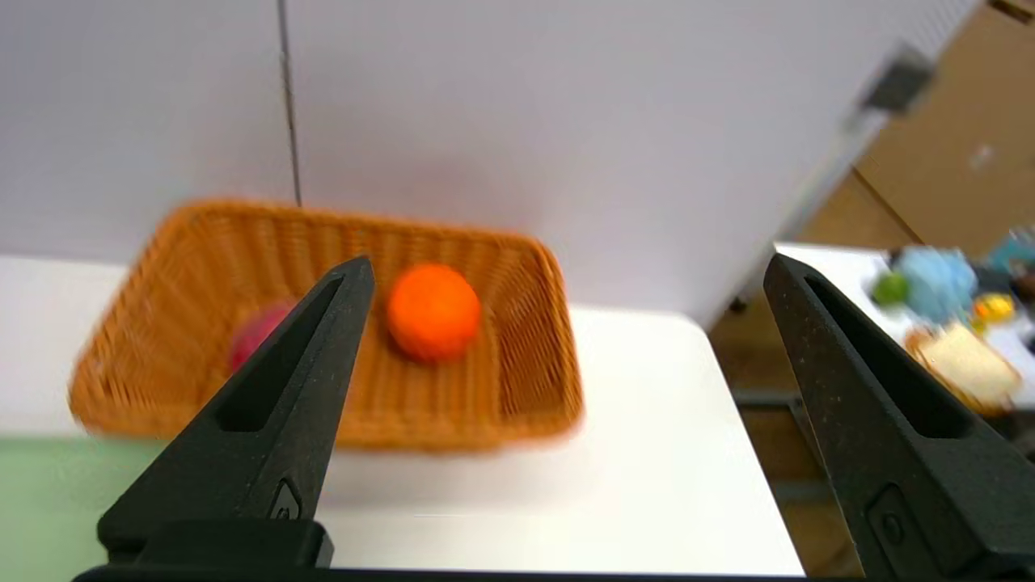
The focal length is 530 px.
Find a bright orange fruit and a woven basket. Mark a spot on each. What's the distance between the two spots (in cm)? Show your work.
Bright orange fruit: at (433, 300), depth ≈ 38.5 cm
Woven basket: at (238, 255), depth ≈ 41.8 cm
Gap in the image plane ≈ 16.5 cm
Depth gap = 41.8 − 38.5 = 3.3 cm
Distance = √(gap in the image plane² + depth gap²) = √(16.5² + 3.3²) = 16.8 cm
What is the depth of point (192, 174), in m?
0.390
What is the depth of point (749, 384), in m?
1.619
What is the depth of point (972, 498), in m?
0.070
